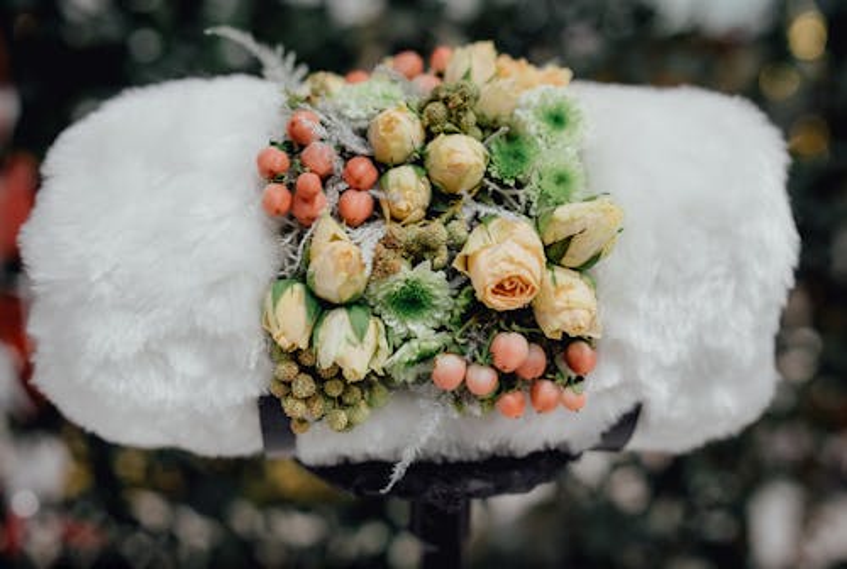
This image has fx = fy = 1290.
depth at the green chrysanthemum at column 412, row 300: 49.1 cm
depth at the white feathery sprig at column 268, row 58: 53.2 cm
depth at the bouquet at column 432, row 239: 48.9 cm
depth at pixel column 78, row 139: 52.2 cm
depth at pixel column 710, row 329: 52.2 cm
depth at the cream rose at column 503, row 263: 47.3 cm
